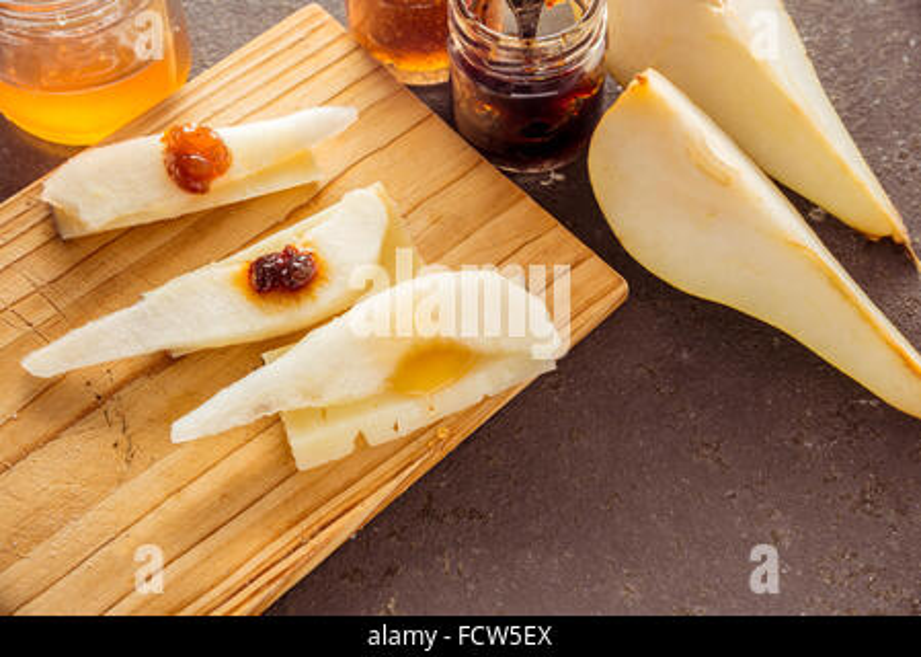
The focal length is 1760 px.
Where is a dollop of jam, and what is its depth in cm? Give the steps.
Position in the image: (284, 272)
Edge pixels: (251, 278), (314, 263)
Apparent span = sqrt((314 - 251)**2 + (278 - 263)**2) = 65 px
Actual span ~ 1.7 cm
Depth = focal length * actual span / apparent span = 1760 * 1.7 / 65 = 46.0 cm
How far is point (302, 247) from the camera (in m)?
0.465
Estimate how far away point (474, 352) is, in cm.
45.1
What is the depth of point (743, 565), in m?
0.452
